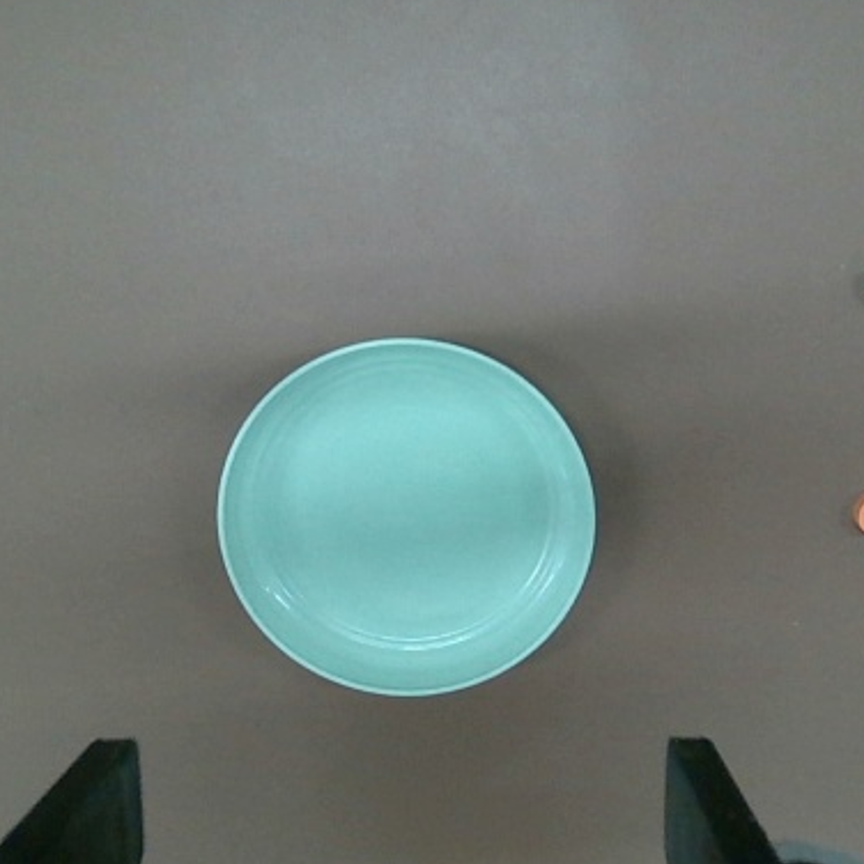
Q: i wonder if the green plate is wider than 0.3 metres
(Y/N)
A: N.
